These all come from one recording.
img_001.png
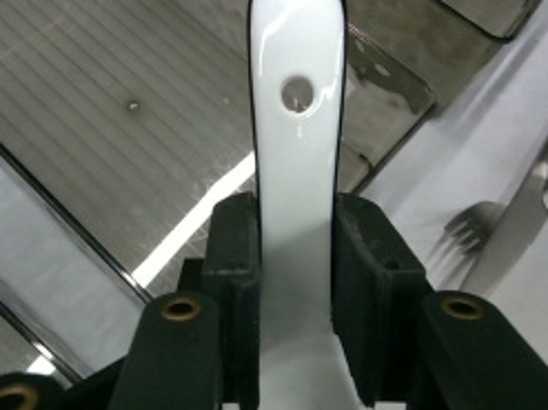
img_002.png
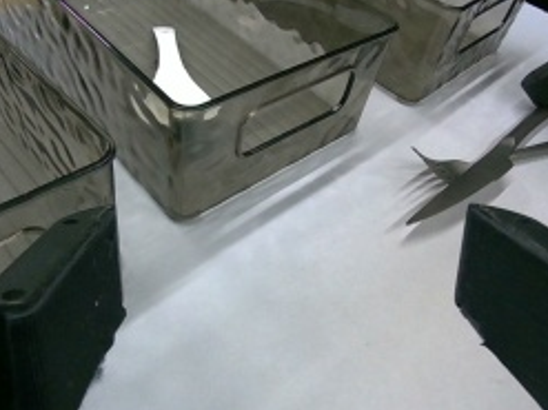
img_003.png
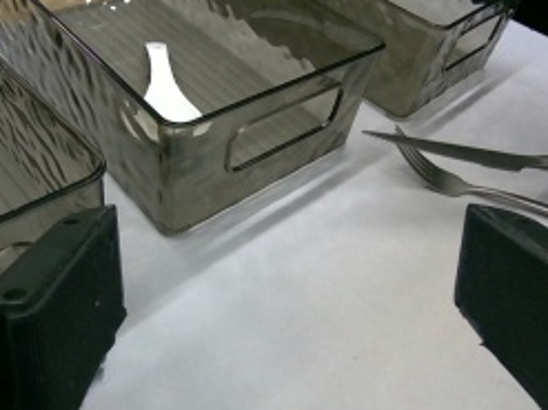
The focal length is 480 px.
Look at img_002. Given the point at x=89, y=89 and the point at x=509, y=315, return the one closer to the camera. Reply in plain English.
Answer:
Between the point at x=89, y=89 and the point at x=509, y=315, the one that comes first in depth is the point at x=509, y=315.
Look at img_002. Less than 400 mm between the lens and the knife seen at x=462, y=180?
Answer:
Yes
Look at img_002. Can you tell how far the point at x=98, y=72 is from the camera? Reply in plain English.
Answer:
The point at x=98, y=72 lies at roughly 239 mm from the camera.
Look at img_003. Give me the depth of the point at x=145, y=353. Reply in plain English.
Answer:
The point at x=145, y=353 appears at a camera distance of 211 mm.
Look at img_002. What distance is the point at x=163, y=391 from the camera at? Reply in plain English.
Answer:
The estimated depth of the point at x=163, y=391 from the camera is 196 mm.
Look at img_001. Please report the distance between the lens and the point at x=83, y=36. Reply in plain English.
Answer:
The estimated depth of the point at x=83, y=36 from the camera is 290 mm.
